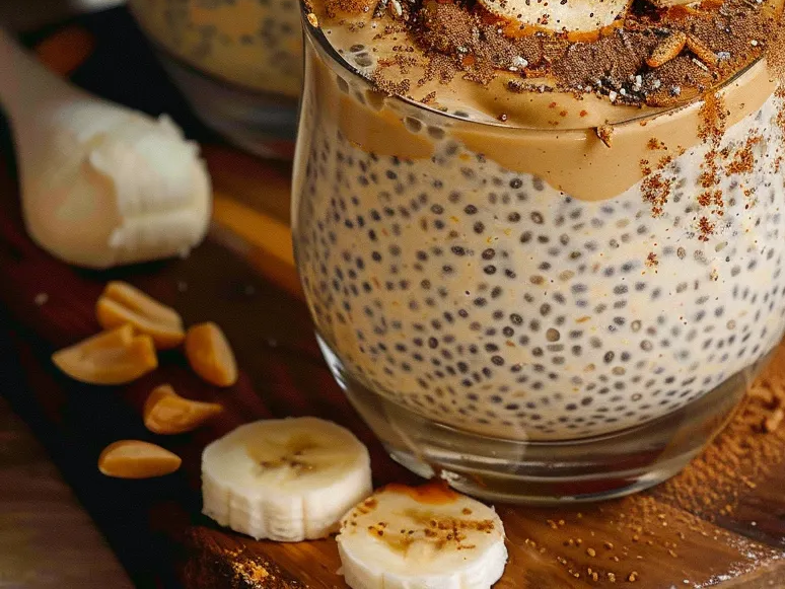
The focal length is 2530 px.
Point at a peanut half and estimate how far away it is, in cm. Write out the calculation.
Position in the image: (109, 358)
Opposite edges: (54, 364), (154, 352)
Apparent span = sqrt((154 - 54)**2 + (364 - 352)**2) = 101 px
Physical span ~ 1.8 cm
Depth = focal length * physical span / apparent span = 2530 * 1.8 / 101 = 45.1 cm
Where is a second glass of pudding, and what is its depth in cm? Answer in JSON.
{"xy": [543, 219], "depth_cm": 37.5}
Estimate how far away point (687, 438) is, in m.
0.417
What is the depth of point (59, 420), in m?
0.442
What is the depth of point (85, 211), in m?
0.471
